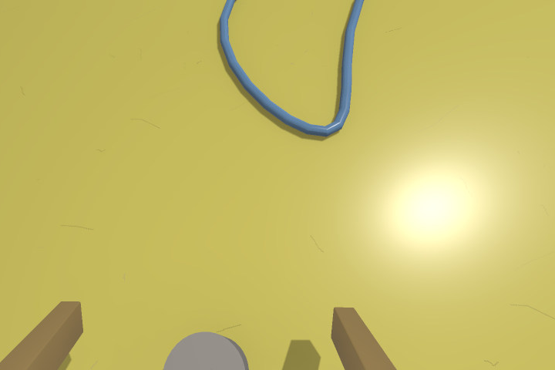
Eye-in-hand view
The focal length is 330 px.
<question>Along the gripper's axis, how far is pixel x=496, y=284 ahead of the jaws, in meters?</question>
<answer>Pixel x=496, y=284: 0.02 m.</answer>
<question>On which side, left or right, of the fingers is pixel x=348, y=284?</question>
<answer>Pixel x=348, y=284? right.</answer>
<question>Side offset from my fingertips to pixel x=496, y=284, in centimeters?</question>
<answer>It's 12 cm right.</answer>
